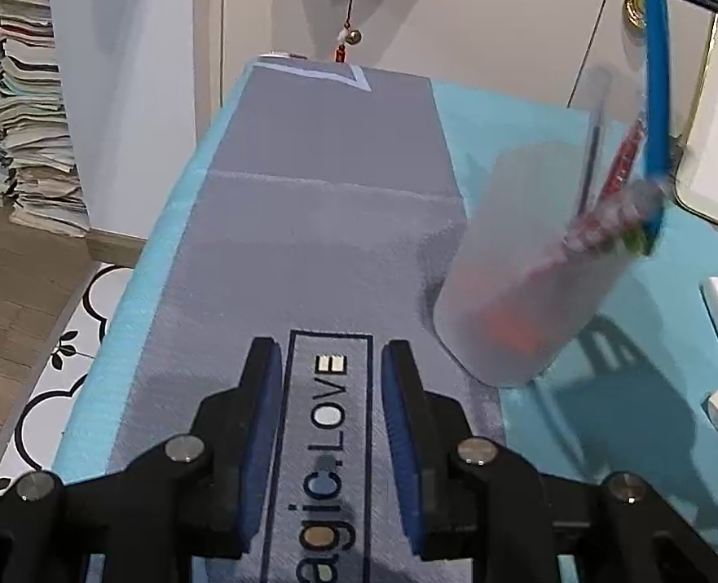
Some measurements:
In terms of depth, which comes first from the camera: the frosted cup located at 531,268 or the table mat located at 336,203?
The frosted cup.
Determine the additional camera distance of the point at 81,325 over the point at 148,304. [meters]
0.565 m.
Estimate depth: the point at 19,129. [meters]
0.767 m.
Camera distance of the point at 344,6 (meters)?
0.578 m.
